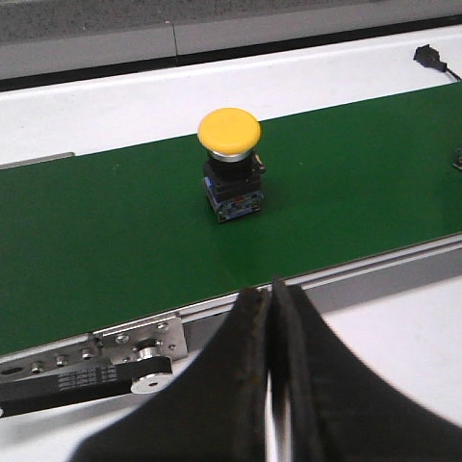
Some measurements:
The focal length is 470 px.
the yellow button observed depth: 27 cm.
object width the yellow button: 4 cm.
